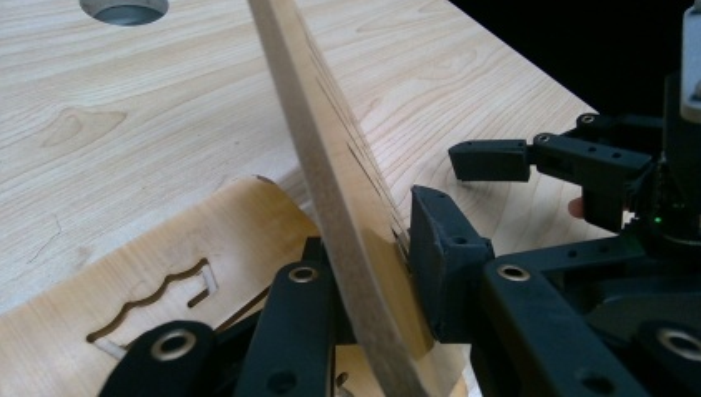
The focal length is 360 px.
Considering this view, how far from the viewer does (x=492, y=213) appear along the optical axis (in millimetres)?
210

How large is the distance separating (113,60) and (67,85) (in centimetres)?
2.8

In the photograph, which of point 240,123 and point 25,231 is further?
point 240,123

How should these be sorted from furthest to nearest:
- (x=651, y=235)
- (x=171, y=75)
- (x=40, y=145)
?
1. (x=171, y=75)
2. (x=40, y=145)
3. (x=651, y=235)

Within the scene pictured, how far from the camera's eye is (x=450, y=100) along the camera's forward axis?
0.842 ft

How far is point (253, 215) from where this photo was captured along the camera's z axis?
0.484ft

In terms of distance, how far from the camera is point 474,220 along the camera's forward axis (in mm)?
204

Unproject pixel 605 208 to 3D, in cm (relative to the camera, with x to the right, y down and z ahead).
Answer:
(12.3, 0.5, 17.2)

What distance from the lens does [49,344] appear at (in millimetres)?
121

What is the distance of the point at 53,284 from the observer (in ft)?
0.430

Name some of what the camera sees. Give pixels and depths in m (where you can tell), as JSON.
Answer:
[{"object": "raised panel", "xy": [331, 165]}, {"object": "flat panel", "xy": [165, 273], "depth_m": 0.133}]

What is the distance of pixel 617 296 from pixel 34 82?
0.260m

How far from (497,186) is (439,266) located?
0.523 feet

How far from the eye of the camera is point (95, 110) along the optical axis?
182 millimetres

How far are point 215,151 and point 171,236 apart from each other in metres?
0.061

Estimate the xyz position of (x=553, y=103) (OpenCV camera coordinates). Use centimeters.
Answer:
(16.3, -7.6, 28.8)

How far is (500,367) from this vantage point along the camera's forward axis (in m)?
0.066

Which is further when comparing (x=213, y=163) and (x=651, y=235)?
(x=213, y=163)
